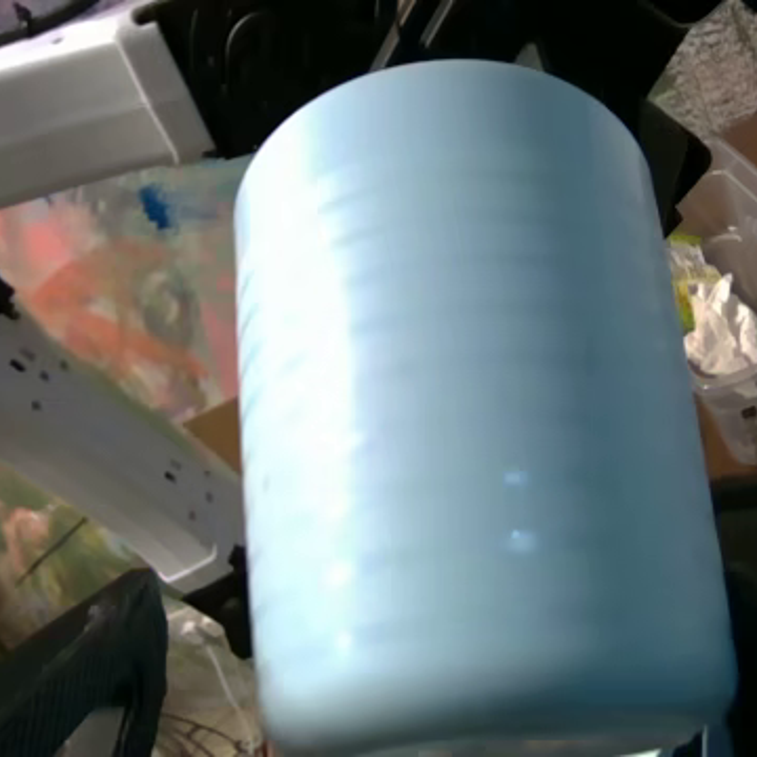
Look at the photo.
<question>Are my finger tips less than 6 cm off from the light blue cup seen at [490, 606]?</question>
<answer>Yes</answer>
